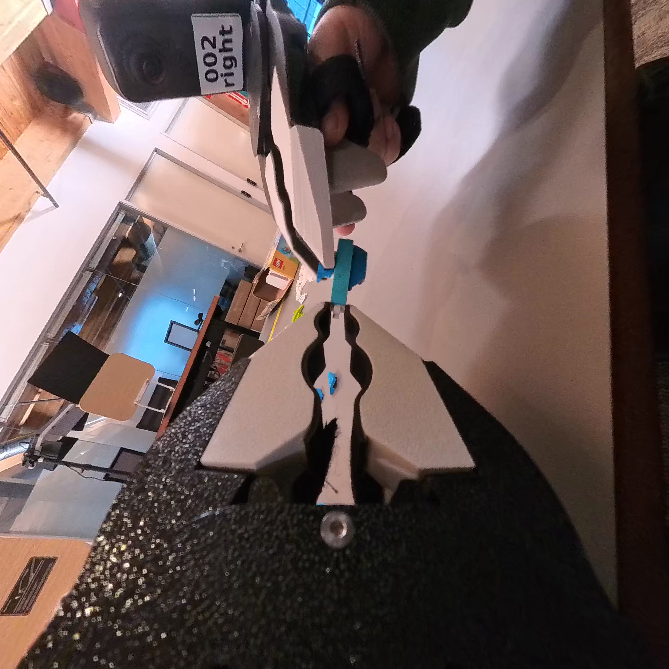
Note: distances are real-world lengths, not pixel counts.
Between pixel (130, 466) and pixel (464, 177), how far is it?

about 287.5 cm

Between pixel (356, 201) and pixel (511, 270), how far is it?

about 10.6 cm

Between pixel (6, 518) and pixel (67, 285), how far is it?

about 243.9 cm

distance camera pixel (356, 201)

about 18.9 cm

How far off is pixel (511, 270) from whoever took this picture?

about 13.4 cm

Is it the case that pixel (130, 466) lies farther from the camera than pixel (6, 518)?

no

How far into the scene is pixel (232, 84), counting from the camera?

about 18.9 cm

